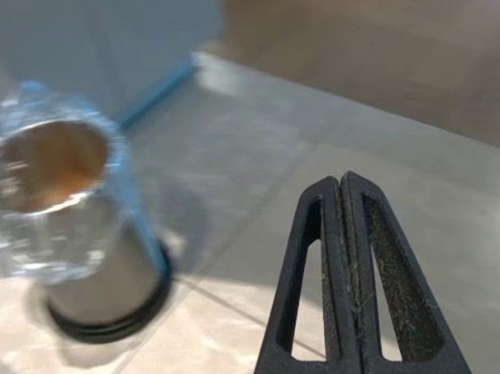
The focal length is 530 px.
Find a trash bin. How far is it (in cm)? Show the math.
Position in the image: (51, 213)
Endpoints: (14, 275), (128, 155)
Size in pixels = √((128 − 14)² + (275 − 155)²) = 166 px
Real size ≈ 20.9 cm
Depth = focal length × real size / size in pixels = 530 × 20.9 / 166 = 66.7 cm
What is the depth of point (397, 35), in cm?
139.1
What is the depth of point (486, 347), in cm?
81.6
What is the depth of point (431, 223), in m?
0.981
